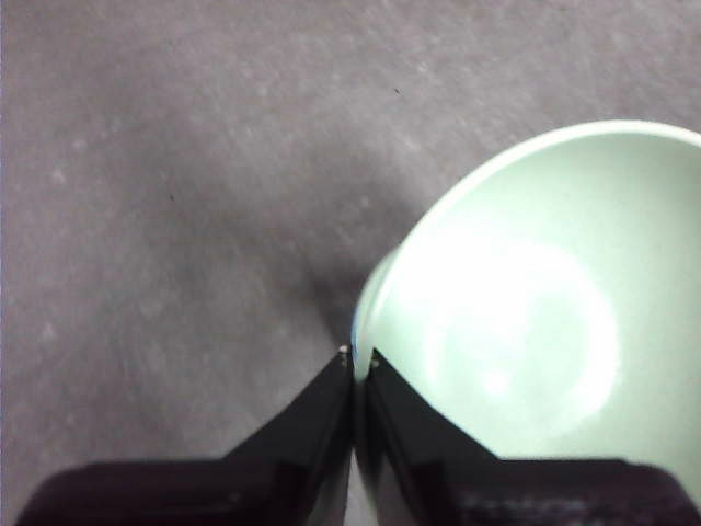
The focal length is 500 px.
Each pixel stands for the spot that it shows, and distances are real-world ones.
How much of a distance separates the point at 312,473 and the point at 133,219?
36.7 centimetres

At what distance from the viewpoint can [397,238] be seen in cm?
41.9

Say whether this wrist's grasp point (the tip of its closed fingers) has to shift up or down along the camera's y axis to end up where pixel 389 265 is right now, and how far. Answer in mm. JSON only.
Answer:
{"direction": "up", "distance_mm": 26}

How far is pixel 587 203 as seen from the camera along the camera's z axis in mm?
151

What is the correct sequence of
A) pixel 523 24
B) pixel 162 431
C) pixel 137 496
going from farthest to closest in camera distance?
pixel 523 24 > pixel 162 431 > pixel 137 496

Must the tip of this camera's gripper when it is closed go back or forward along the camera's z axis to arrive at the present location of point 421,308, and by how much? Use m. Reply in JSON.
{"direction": "forward", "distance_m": 0.020}

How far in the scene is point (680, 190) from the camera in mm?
141

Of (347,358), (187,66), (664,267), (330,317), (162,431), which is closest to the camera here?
(347,358)

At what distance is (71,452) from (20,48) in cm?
35.6

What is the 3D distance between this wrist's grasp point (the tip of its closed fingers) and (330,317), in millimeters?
253

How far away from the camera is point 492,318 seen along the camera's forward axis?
0.540 feet

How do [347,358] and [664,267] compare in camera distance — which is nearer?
[347,358]

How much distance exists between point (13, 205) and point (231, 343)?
0.203 meters

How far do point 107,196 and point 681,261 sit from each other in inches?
15.38

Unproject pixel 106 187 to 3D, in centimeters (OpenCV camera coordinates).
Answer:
(-20.2, -6.1, 40.2)

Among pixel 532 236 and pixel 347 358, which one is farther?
pixel 532 236

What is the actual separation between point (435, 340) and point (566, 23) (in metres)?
0.523

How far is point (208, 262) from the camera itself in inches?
15.31

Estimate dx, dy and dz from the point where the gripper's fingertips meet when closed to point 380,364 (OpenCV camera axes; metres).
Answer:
(0.005, -0.003, -0.016)

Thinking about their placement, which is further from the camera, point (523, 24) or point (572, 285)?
point (523, 24)

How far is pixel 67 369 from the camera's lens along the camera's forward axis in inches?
13.65

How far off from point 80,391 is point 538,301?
0.315 m

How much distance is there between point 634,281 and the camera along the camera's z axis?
162mm

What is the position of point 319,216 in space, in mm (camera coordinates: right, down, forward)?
(-33, -40, 417)

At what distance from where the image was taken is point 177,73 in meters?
0.454

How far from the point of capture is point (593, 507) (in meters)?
0.052

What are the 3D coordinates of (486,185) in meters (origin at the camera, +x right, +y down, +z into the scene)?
(0.036, -0.022, 0.141)
